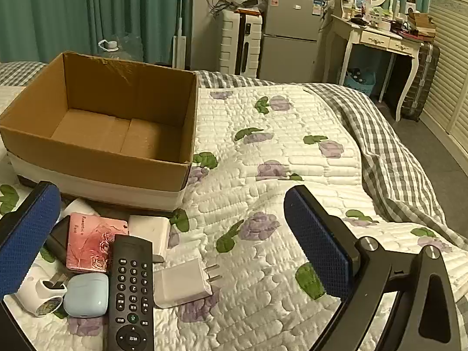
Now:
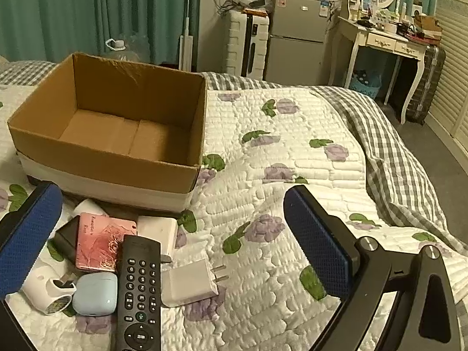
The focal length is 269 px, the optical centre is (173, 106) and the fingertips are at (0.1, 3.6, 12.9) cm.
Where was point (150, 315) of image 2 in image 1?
[142, 316]
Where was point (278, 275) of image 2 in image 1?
[273, 274]
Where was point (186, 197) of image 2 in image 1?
[178, 195]
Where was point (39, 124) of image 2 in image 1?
[30, 124]
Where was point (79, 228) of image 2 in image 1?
[69, 228]
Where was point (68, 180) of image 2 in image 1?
[58, 180]
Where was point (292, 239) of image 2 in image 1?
[288, 237]
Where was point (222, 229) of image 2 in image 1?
[215, 227]
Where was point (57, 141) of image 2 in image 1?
[48, 140]
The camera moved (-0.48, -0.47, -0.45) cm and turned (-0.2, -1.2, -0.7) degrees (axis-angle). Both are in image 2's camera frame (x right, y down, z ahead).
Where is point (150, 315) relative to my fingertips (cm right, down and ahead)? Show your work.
Same point in image 1: (142, 316)
Lens distortion: too large to triangulate
Depth: about 18.5 cm
Right of the camera: about -2.0 cm
Down from the camera: about 18.5 cm
From the fingertips = (right, down, depth) - fingertips = (-2.0, 18.5, 18.5) - (0.1, 3.6, 12.9) = (-2.1, 14.9, 5.6) cm
Would closing now pinch that exact spot? no
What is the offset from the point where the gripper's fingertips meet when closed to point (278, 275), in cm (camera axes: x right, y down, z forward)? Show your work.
Same point in image 1: (273, 274)
Lens distortion: too large to triangulate
Depth: about 18.5 cm
Right of the camera: about 9.0 cm
Down from the camera: about 14.5 cm
From the fingertips = (right, down, depth) - fingertips = (9.0, 14.5, 18.5) - (0.1, 3.6, 12.9) = (8.9, 10.9, 5.6) cm
Would closing now pinch that exact spot? no
